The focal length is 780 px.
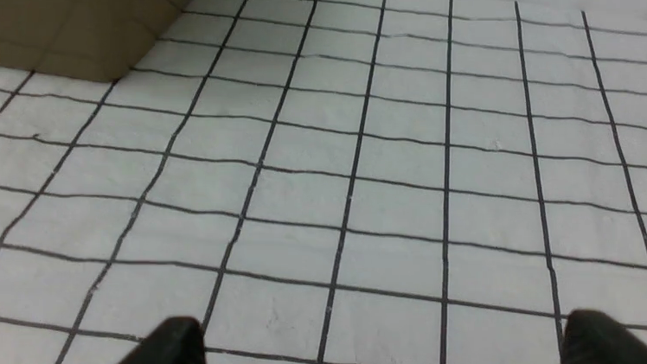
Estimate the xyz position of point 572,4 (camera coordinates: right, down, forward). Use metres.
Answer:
(0.181, -0.129, 0.562)

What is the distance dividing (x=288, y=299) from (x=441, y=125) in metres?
0.157

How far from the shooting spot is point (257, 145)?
1.360 feet

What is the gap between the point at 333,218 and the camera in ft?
1.221

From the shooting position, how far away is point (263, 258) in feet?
1.143

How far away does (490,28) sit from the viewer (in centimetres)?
53.5

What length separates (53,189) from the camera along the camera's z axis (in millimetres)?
378

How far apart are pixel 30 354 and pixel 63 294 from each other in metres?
0.031

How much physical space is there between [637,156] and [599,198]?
4.9cm

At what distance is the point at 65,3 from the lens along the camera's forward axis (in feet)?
1.336

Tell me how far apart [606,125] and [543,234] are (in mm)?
112

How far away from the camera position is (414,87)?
469 millimetres

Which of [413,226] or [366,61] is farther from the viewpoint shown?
[366,61]

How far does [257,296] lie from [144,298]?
1.81 inches

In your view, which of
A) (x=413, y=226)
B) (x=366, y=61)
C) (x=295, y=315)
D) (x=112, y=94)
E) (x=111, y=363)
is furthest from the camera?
(x=366, y=61)

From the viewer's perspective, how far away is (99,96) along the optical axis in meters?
0.443

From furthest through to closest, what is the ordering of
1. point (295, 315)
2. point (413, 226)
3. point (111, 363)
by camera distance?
1. point (413, 226)
2. point (295, 315)
3. point (111, 363)

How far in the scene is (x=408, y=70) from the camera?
0.486 m

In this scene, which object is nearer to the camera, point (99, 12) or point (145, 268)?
point (145, 268)

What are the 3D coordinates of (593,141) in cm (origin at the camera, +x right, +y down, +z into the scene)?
(15.2, -2.3, 43.4)

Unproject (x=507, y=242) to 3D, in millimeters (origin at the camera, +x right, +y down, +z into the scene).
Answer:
(86, 28, 364)

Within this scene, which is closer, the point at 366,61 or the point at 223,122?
the point at 223,122

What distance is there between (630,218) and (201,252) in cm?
20.8
